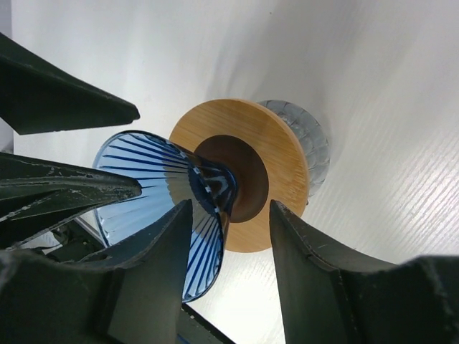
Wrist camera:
**Question:** How far does the arm still need to advance before the fingertips are even with the round wooden disc? Report lengths in millimeters.
**Answer:** 77

**Question:** How far should you strafe to line up with the round wooden disc? Report lengths in millimeters. Use signs: + is right.
**Answer:** 10

